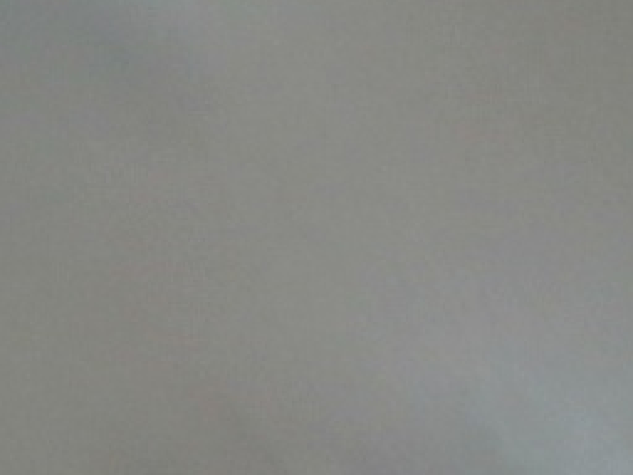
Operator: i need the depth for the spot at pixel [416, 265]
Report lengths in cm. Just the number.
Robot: 40.2
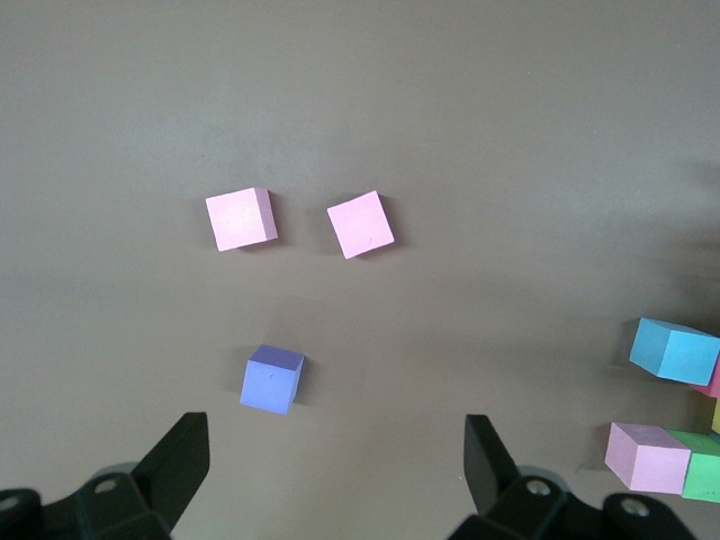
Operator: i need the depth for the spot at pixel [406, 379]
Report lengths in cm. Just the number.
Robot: 58.5
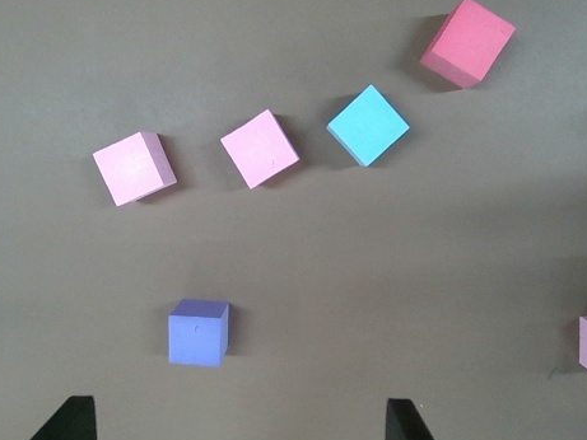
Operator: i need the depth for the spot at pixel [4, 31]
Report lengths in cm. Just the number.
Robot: 57.3
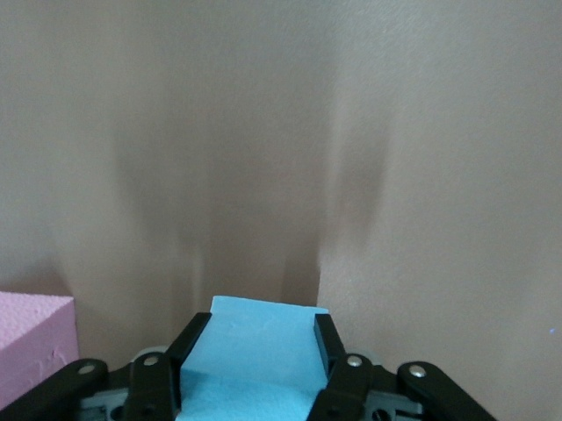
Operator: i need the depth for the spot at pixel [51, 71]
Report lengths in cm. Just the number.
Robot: 17.8
